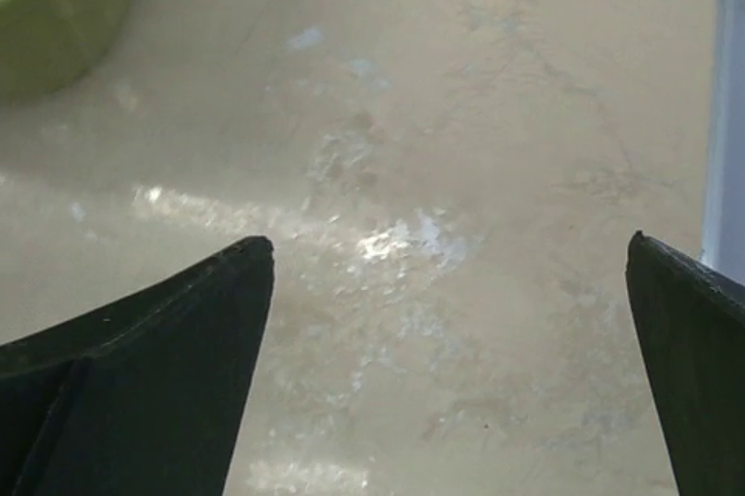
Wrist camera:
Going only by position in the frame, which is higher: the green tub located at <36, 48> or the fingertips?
The green tub located at <36, 48>
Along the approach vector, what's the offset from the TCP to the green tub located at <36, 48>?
114 millimeters
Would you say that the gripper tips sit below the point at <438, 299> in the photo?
No
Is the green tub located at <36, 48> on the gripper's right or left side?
Left
